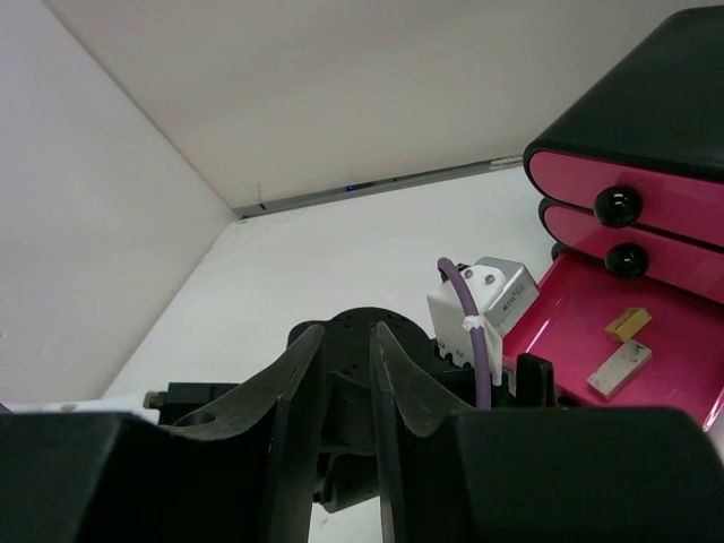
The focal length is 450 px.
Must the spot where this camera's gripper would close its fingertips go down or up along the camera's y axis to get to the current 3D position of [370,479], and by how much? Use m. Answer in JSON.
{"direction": "down", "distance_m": 0.094}

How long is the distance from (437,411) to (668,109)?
33.7 centimetres

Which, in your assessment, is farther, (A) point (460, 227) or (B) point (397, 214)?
(B) point (397, 214)

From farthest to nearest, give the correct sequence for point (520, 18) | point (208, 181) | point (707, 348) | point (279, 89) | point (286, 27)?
point (208, 181) → point (279, 89) → point (286, 27) → point (520, 18) → point (707, 348)

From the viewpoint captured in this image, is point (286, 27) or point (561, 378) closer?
point (561, 378)

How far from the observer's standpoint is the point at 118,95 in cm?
84.2

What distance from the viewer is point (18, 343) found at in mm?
695

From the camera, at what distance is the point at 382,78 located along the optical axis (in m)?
0.68

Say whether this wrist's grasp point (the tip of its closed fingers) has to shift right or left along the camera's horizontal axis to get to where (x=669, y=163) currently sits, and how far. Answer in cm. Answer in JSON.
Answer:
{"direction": "right", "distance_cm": 19.6}

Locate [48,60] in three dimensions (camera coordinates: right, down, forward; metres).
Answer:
(-0.536, -0.364, 0.750)

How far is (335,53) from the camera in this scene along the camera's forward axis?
67.1 cm

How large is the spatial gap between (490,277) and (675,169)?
0.449 ft

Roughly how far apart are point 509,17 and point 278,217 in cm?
55.3

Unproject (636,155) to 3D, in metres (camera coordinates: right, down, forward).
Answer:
(0.181, -0.079, 0.295)

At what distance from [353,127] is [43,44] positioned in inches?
21.29

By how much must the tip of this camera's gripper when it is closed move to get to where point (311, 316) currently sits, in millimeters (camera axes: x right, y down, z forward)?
(-71, 40, 498)

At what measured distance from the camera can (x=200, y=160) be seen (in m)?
0.94

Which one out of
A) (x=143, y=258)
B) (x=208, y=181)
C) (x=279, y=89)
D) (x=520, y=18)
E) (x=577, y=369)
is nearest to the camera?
(x=577, y=369)

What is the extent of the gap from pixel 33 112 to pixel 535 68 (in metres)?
0.79

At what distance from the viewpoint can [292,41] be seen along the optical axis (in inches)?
26.68

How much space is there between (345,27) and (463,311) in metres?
0.54

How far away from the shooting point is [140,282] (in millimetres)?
862

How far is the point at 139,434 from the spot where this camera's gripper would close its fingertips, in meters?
0.11

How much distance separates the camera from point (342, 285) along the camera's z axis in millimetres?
662

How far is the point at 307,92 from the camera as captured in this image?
2.421 feet

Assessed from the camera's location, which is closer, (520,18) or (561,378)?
(561,378)

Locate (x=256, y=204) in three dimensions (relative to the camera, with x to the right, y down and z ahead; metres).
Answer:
(-0.242, -0.158, 1.001)
